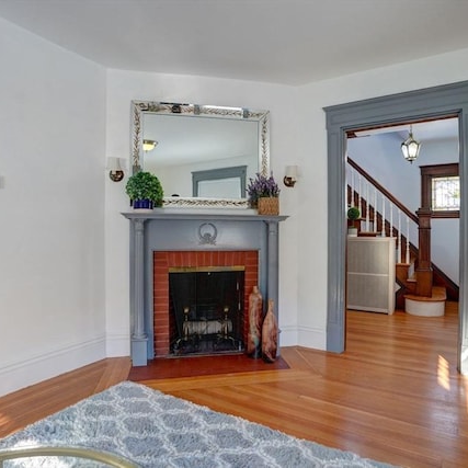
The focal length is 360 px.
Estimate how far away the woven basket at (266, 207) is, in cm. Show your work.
Opposite edges: (257, 206), (279, 206)
True span ≈ 19.2 cm
Apparent span = 279 − 257 = 22 px
Depth = focal length × true span / apparent span = 360 × 19.2 / 22 = 314.2 cm
